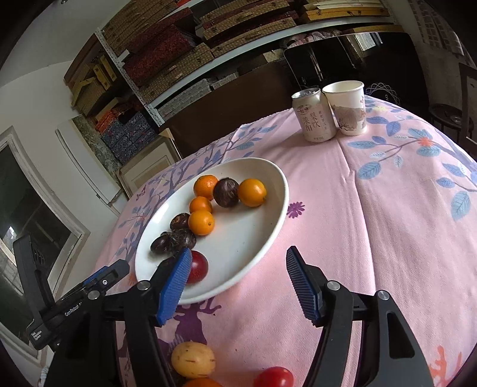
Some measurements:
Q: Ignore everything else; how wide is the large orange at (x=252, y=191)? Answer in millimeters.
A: 37
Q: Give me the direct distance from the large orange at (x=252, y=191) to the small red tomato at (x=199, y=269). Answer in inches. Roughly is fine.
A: 4
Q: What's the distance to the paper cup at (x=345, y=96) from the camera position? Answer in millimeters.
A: 205
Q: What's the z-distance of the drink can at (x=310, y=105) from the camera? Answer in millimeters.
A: 249
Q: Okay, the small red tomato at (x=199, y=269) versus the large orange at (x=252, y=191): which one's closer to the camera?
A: small red tomato
